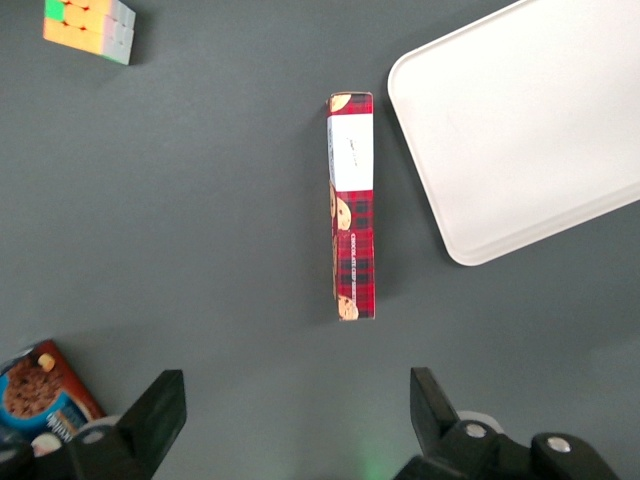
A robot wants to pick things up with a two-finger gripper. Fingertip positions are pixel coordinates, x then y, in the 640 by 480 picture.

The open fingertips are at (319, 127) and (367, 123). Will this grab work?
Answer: No

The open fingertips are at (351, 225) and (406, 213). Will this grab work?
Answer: No

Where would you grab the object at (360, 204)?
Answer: [[325, 210], [378, 208]]

